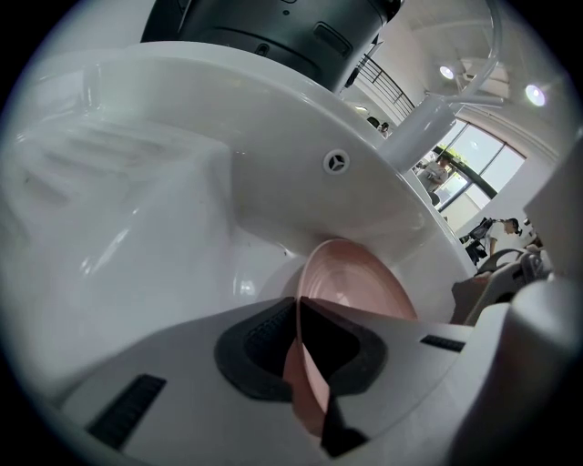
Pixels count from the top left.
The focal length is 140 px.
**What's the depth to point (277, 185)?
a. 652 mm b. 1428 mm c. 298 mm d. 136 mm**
d

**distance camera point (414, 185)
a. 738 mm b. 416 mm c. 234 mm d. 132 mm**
c

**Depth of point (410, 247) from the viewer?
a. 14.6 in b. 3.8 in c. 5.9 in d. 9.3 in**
d

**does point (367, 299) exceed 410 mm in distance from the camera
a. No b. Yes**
a

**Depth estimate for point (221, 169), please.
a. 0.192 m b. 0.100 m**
b

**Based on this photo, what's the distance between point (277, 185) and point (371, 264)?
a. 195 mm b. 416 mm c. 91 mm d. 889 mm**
a

